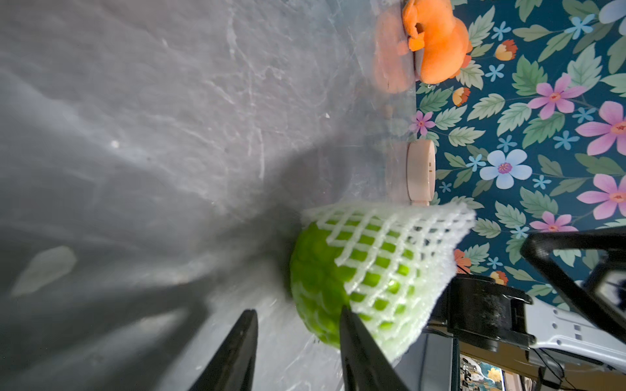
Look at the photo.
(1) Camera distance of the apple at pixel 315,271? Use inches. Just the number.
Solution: 4.4
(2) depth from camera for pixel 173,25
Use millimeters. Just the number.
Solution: 87
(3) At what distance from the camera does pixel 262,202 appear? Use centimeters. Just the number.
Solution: 12.6
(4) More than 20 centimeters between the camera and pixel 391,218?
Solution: No
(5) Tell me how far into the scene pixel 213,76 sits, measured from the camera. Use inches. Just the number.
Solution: 4.0
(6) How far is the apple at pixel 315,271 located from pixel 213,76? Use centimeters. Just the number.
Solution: 10.1
